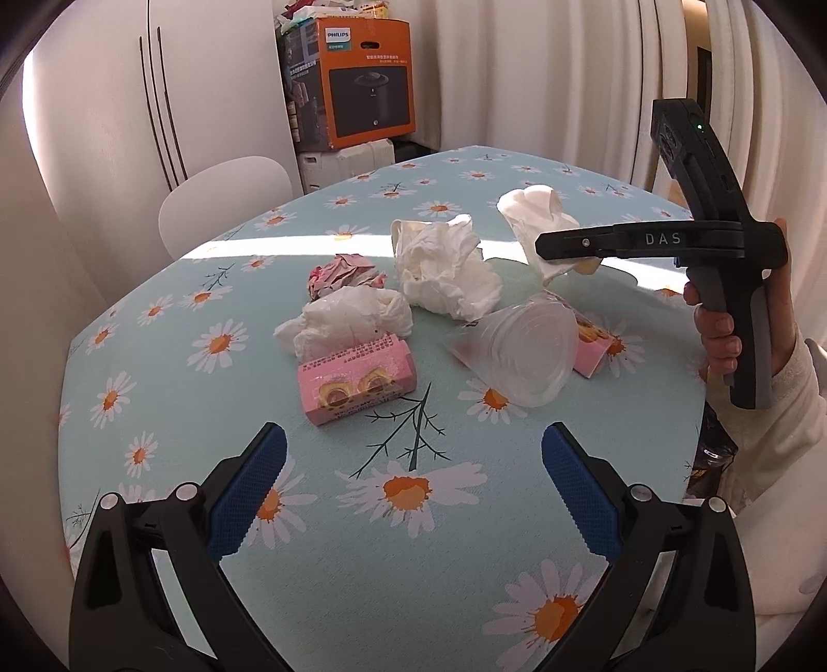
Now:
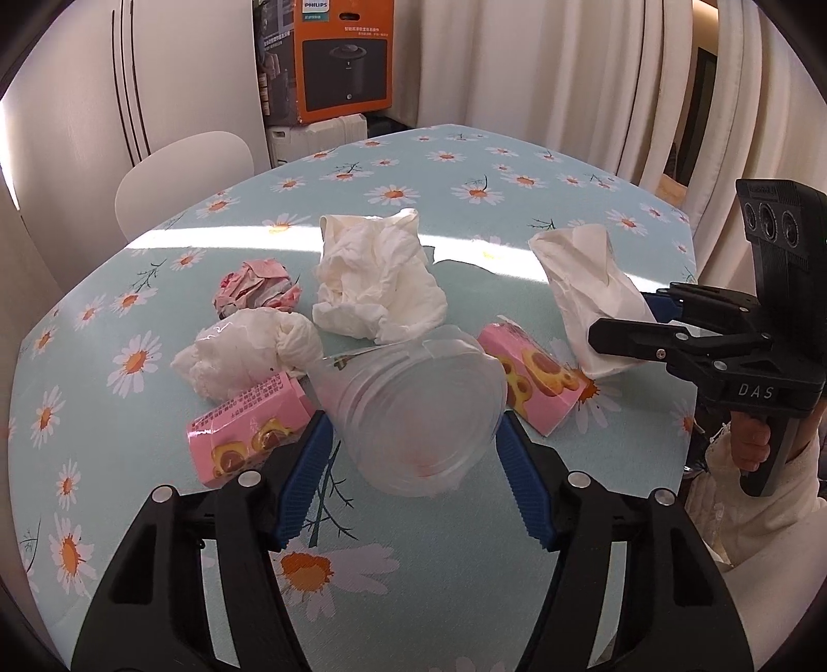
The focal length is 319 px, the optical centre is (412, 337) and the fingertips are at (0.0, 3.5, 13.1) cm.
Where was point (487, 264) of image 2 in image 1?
[525, 260]
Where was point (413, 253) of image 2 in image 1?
[475, 245]
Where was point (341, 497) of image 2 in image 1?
[434, 428]
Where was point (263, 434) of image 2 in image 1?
[370, 379]
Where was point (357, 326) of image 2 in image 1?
[436, 302]
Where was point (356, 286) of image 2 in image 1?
[433, 270]
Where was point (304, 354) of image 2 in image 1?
[399, 321]
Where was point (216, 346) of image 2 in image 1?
[326, 314]
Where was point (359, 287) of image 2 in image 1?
[435, 271]
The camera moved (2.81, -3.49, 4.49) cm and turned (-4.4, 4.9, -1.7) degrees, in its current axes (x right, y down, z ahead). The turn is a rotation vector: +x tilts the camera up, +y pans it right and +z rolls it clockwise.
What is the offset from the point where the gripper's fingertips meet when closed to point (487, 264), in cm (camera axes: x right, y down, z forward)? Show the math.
Same point in image 1: (525, 260)
Lens distortion: too large to triangulate
Estimated depth: about 24.5 cm
Right of the camera: about 6.0 cm
Down from the camera: about -5.8 cm
From the fingertips = (right, down, depth) - fingertips = (6.0, -5.8, 24.5) - (0.0, 3.5, 13.1) = (6.0, -9.3, 11.4) cm
Would closing now pinch that exact spot? no
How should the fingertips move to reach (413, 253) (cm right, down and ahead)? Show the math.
Same point in image 1: (475, 245)
Lens distortion: too large to triangulate
Estimated depth: about 17.2 cm
Right of the camera = (x - centre x) * depth / focal length = (413 - 412) * 17.2 / 319 = 0.1 cm
Down from the camera = (y - centre y) * depth / focal length = (253 - 337) * 17.2 / 319 = -4.5 cm
From the fingertips = (right, down, depth) - fingertips = (0.1, -4.5, 17.2) - (0.0, 3.5, 13.1) = (0.1, -8.0, 4.1) cm
Would closing now pinch that exact spot? no
